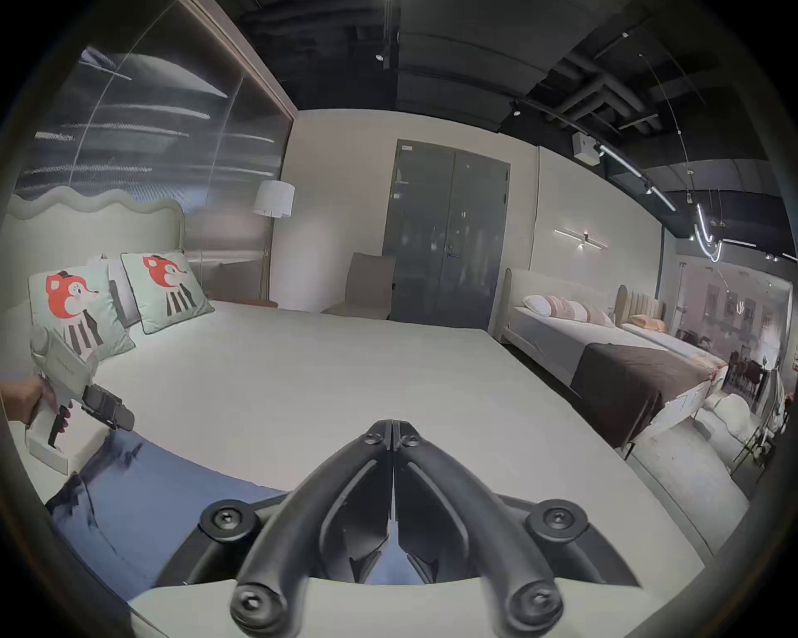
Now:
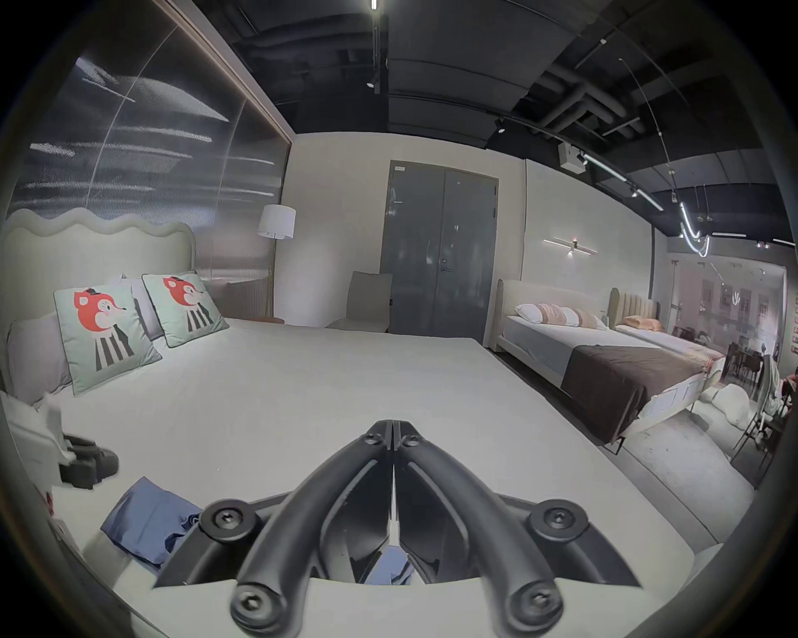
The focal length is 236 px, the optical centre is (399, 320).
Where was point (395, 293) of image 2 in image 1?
[398, 278]
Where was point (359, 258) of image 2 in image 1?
[360, 241]
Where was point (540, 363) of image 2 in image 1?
[548, 358]
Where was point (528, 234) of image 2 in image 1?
[538, 223]
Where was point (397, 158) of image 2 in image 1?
[405, 137]
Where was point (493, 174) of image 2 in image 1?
[505, 159]
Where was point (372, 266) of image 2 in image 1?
[374, 248]
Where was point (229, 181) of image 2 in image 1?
[224, 156]
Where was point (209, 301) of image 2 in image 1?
[193, 282]
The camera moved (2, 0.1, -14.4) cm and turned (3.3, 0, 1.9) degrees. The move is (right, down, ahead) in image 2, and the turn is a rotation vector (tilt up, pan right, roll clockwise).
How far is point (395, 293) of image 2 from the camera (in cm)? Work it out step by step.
Match in image 1: (398, 278)
Lens distortion: small
With the camera's turn undone = (398, 278) rotated by (-3.3, 0, -1.9) degrees = (397, 292)
Shift in x = 397 - 395 = 2 px, too small to triangulate
Depth by eye: about 289.2 cm
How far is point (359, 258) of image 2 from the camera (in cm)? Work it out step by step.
Match in image 1: (360, 241)
Lens distortion: small
With the camera's turn undone = (360, 241) rotated by (-3.3, 0, -1.9) degrees = (358, 257)
Shift in x = 358 - 359 = -1 px, too small to triangulate
Depth by eye: about 277.3 cm
